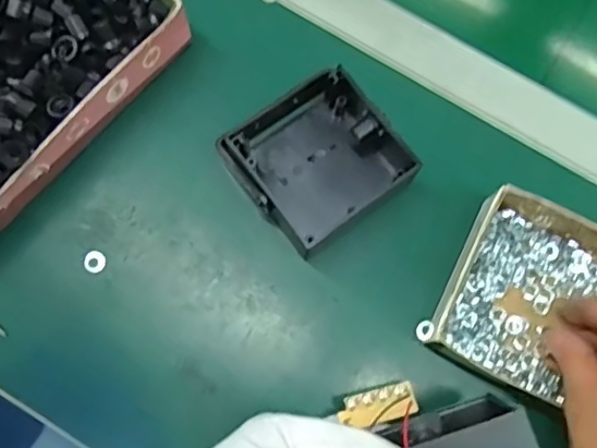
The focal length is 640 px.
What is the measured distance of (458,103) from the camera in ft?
1.42

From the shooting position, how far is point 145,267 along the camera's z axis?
0.39m

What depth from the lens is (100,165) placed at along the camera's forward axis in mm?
398

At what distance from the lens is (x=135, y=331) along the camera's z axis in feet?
1.23

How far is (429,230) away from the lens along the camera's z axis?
15.53 inches

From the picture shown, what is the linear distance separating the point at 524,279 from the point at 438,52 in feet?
0.54

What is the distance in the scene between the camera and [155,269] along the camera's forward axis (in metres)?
0.38

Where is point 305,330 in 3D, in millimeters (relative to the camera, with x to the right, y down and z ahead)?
(4, 63, 381)

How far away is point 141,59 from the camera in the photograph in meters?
0.38

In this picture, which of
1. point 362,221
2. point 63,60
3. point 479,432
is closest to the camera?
point 479,432

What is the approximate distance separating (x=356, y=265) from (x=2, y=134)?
21.7 cm

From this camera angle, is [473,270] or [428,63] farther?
[428,63]

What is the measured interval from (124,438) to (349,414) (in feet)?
0.42

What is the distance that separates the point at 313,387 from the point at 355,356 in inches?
1.21

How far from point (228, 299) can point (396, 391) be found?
0.366 feet

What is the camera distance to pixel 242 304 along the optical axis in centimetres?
38.4

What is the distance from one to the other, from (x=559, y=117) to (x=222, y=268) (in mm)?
248

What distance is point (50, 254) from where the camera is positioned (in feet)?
1.26

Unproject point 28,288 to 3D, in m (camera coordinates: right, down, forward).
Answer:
(-0.157, 0.037, 0.379)

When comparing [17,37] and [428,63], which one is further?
[428,63]

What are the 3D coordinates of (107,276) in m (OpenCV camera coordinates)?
(-0.114, 0.031, 0.385)

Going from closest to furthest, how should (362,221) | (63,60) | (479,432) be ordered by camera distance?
1. (479,432)
2. (63,60)
3. (362,221)

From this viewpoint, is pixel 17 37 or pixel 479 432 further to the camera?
pixel 17 37
